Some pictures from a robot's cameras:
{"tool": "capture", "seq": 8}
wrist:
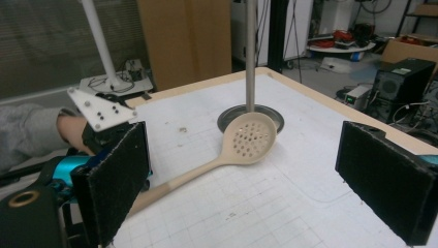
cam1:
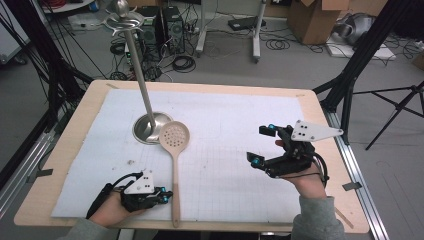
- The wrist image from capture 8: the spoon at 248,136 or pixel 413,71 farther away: pixel 413,71
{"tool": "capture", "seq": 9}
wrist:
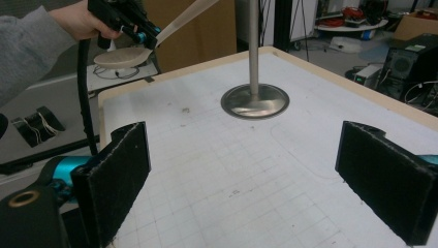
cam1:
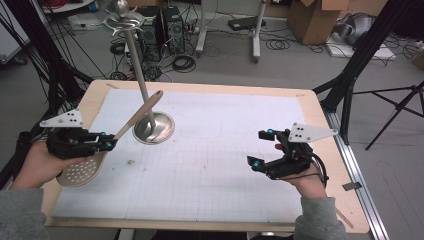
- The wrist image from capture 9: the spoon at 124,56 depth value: 0.4 metres
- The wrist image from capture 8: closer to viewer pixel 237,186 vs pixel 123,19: pixel 237,186
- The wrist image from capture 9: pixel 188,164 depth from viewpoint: 0.4 metres
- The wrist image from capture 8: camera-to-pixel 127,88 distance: 2.2 metres
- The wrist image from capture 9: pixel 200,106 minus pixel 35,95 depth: -1.8 metres
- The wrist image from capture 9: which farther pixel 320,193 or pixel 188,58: pixel 188,58
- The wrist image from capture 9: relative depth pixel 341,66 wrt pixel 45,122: 0.7 metres
